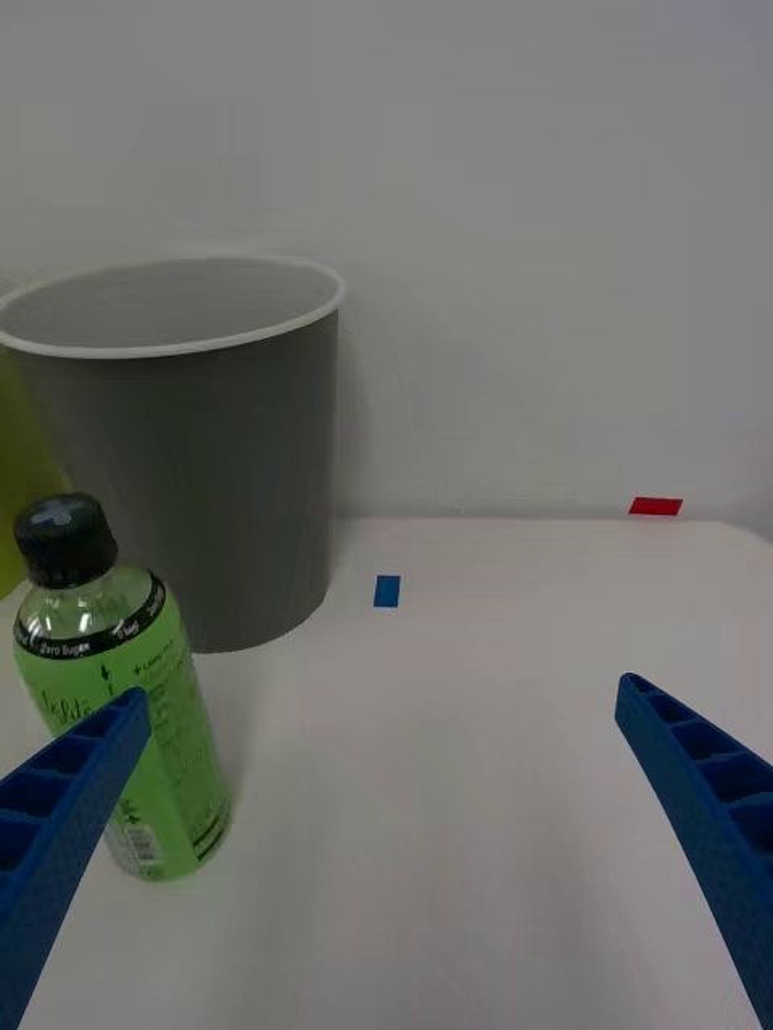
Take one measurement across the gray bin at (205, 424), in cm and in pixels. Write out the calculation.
Actual span ≈ 16.5 cm
Edge pixels: (57, 454), (330, 454)
Span in pixels = 330 - 57 = 273 px
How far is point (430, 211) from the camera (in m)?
0.44
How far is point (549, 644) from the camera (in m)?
0.45
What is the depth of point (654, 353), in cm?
49.8
